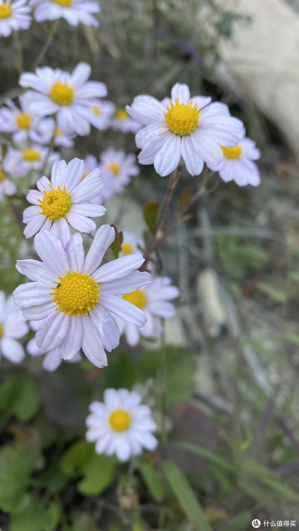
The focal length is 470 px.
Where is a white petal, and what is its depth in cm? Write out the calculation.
Pixel: (92, 343)
Endpoints: (83, 314), (101, 367)
Apparent size = sqrt((101 - 83)**2 + (367 - 314)**2) = 56 px
Actual size ~ 1.7 cm
Distance from the camera = focal length * actual size / apparent size = 470 * 1.7 / 56 = 14.3 cm
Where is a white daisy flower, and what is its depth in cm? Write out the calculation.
Pixel: (79, 294)
Endpoints: (47, 230), (103, 366)
Apparent size = sqrt((103 - 47)**2 + (366 - 230)**2) = 147 px
Actual size ~ 4.5 cm
Distance from the camera = focal length * actual size / apparent size = 470 * 4.5 / 147 = 14.4 cm
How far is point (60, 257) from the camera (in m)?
0.141
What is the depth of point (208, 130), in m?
0.163
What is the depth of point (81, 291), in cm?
14.1
